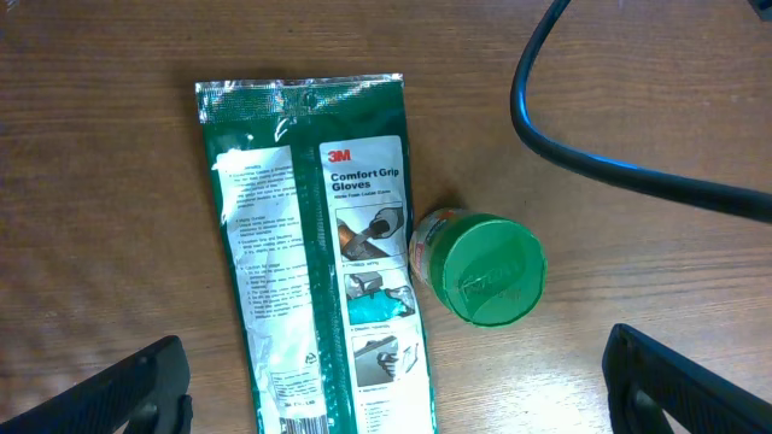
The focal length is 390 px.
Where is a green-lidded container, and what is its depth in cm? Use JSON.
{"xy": [478, 258], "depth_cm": 22.5}
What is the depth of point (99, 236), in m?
0.266
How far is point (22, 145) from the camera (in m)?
0.253
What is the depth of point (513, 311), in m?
0.232
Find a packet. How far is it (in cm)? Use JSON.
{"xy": [306, 136], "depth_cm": 27.3}
